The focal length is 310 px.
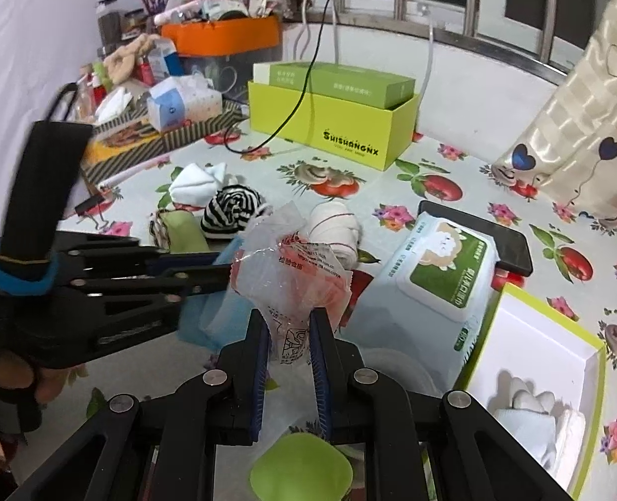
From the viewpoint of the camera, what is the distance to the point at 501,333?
24.5 centimetres

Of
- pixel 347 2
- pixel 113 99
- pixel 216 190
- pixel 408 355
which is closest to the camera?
pixel 408 355

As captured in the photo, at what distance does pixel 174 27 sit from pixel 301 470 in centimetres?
79.4

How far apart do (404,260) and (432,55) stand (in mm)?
432

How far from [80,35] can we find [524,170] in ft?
4.278

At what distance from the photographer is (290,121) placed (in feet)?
1.562

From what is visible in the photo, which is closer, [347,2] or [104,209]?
[104,209]

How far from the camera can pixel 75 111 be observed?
552 millimetres

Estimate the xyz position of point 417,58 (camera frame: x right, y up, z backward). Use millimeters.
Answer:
(206, 345, -452)

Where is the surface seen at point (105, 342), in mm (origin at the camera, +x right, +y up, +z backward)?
(-88, -42, -108)

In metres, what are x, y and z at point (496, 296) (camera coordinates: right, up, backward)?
(0.190, -0.048, -0.265)

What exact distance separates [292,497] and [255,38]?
0.720m

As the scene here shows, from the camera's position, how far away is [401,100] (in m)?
0.412

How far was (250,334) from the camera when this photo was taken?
10.0cm

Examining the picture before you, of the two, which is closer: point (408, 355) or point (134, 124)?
point (408, 355)

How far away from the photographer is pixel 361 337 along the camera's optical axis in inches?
8.24

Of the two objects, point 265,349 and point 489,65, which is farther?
point 489,65

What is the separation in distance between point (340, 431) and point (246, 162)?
430mm

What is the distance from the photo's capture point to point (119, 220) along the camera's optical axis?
34.7 centimetres

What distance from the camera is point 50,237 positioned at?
88mm

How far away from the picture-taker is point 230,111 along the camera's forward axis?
533 millimetres

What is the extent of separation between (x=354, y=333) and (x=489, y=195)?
0.353 m

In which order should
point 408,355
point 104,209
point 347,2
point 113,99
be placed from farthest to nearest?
point 113,99 → point 347,2 → point 104,209 → point 408,355
